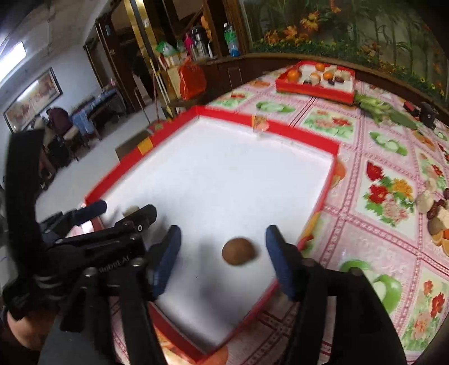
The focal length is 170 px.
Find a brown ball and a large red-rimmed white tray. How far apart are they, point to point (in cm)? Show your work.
Brown ball: pixel (237, 251), depth ≈ 11.7 cm
Large red-rimmed white tray: pixel (222, 180), depth ≈ 17.8 cm
Offset across the image ≈ 5.3 cm
Depth offset = 17.8 - 11.7 = 6.1 cm
Straight-line distance = sqrt(offset across the image^2 + depth offset^2) = sqrt(5.3^2 + 6.1^2) = 8.1 cm
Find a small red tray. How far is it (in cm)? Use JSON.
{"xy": [284, 85], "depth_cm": 30.5}
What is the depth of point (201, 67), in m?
1.060
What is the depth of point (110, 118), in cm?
267.2
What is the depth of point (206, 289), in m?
0.110
